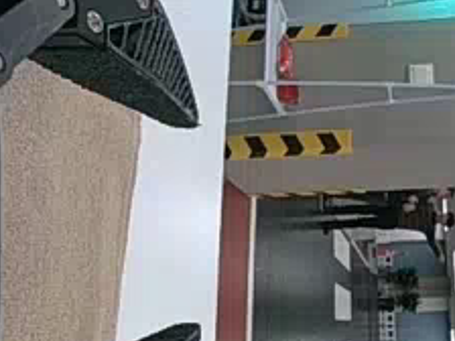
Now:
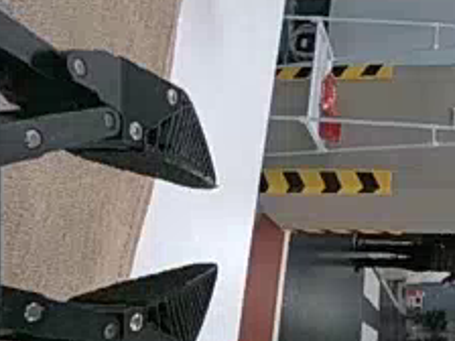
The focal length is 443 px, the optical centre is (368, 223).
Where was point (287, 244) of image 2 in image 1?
[254, 211]
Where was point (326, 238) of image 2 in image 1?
[291, 202]
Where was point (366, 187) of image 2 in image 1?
[328, 148]
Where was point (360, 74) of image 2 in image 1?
[315, 34]
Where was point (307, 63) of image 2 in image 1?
[260, 26]
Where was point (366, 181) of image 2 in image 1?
[327, 142]
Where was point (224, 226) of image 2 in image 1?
[197, 179]
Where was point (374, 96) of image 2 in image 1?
[331, 57]
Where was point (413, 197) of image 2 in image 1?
[374, 156]
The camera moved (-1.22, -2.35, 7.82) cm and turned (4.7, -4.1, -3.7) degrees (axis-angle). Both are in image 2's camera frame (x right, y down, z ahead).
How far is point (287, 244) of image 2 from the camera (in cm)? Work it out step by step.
Same point in image 1: (254, 211)
Lens distortion: small
With the camera's turn undone = (254, 211) rotated by (-4.7, 4.1, 3.7) degrees = (287, 241)
Parallax in y = 241 - 244 = -3 px, too small to triangulate
Estimated depth: about 319.1 cm
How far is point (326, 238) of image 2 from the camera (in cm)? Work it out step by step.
Same point in image 1: (291, 202)
Lens distortion: small
With the camera's turn undone = (291, 202) rotated by (-4.7, 4.1, 3.7) degrees = (324, 235)
Parallax in y = 235 - 238 = -3 px, too small to triangulate
Estimated depth: about 434.9 cm
